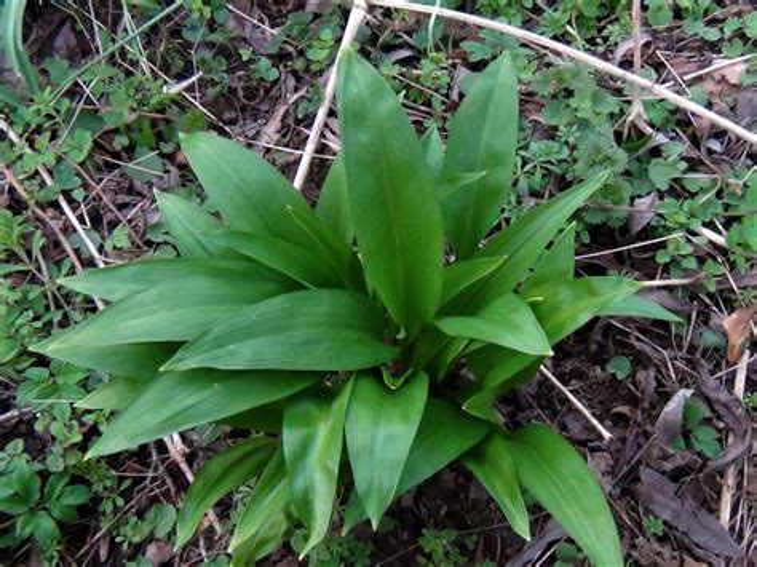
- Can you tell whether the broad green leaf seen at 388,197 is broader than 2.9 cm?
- yes
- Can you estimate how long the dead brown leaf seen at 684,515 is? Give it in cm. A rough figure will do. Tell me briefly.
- I'd put the dead brown leaf seen at 684,515 at 9 cm.
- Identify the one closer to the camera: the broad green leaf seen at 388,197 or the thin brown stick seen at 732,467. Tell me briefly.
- The broad green leaf is closer to the camera.
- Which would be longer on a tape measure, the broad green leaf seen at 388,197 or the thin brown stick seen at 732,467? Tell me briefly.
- The broad green leaf, in real size.
